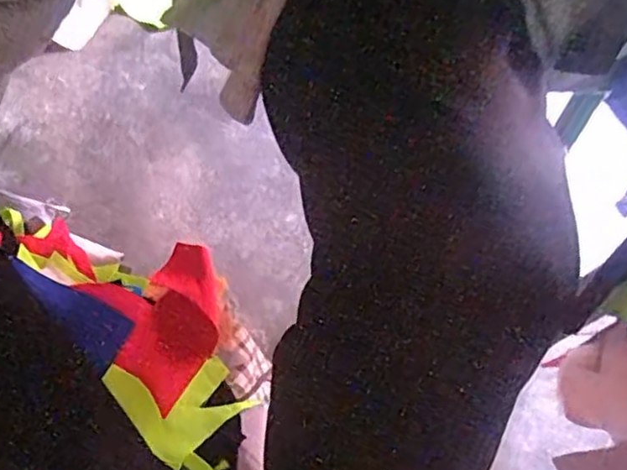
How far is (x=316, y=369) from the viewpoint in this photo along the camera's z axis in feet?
1.27

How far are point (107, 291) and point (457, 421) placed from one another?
34.7 cm

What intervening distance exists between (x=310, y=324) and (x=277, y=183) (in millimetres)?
422

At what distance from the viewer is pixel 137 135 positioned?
0.81 metres

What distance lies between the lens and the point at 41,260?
1.904ft

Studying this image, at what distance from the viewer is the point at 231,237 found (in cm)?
75.0

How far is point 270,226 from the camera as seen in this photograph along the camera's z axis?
30.09 inches

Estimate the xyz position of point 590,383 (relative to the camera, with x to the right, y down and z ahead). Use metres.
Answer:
(0.100, 0.056, 0.260)

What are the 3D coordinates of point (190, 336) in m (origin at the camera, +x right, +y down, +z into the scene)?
(-0.113, 0.092, 0.588)

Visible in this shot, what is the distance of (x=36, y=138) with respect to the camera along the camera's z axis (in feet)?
2.54

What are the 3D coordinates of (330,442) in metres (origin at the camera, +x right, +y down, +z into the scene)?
(0.008, 0.123, 0.389)

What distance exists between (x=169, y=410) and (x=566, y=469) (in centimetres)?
35.3

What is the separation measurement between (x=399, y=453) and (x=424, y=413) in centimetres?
3.0

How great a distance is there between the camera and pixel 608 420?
25.3 centimetres

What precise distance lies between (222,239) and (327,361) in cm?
38.2

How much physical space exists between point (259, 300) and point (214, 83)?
0.30 metres

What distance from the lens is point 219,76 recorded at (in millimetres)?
864

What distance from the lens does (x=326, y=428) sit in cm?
38.8
